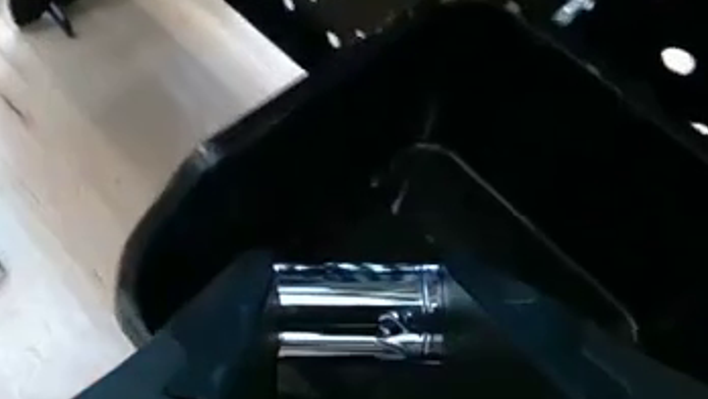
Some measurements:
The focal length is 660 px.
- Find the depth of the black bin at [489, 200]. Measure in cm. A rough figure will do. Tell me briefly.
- 19 centimeters.
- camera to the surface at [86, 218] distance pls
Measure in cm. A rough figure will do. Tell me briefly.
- Roughly 23 centimeters from the viewpoint.
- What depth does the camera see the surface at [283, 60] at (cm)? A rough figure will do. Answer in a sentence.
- The camera is 28 centimeters from the surface at [283, 60].
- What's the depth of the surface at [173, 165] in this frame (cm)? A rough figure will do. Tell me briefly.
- About 24 centimeters from the camera.
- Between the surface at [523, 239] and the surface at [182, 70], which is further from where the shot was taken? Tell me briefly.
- the surface at [182, 70]
